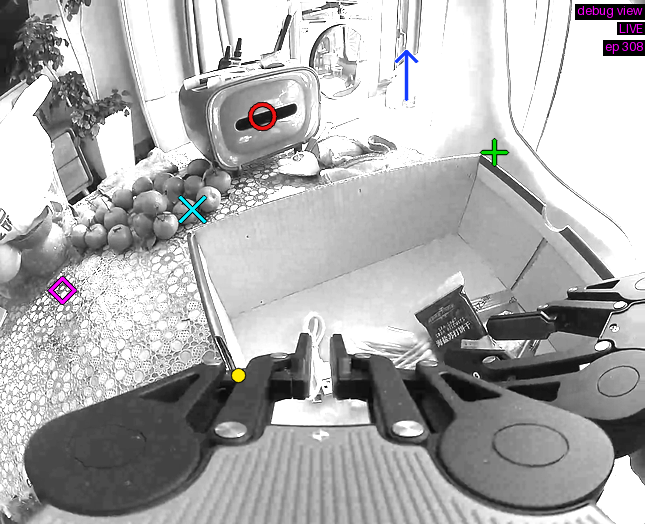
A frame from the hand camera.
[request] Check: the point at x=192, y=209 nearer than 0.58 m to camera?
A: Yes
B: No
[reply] A
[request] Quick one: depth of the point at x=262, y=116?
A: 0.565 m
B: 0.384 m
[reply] B
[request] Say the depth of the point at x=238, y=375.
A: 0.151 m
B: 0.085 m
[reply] B
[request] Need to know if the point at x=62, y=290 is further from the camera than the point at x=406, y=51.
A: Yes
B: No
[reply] B
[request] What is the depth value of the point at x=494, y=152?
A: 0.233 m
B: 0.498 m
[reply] B
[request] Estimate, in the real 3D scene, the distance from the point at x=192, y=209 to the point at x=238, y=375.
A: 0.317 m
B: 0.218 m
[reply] A
